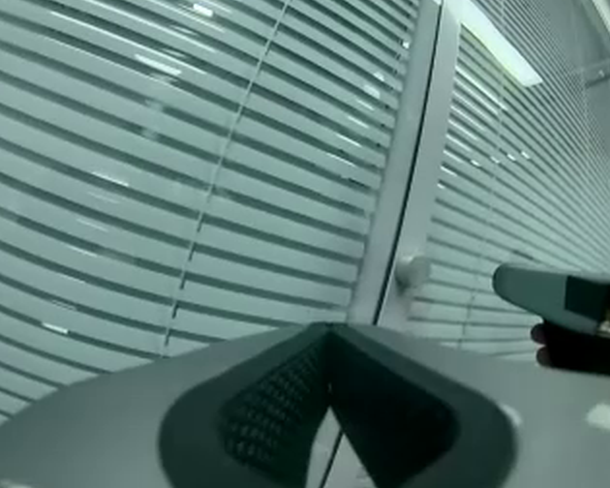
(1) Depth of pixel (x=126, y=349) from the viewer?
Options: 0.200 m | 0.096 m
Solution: 0.200 m
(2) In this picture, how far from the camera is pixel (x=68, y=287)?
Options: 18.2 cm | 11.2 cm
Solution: 18.2 cm
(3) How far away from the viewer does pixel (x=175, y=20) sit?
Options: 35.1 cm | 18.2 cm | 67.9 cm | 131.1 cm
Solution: 18.2 cm
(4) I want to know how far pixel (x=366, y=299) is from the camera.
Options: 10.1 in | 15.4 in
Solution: 10.1 in
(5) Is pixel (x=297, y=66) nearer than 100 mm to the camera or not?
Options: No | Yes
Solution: No
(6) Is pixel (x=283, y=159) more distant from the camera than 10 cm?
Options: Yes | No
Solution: Yes
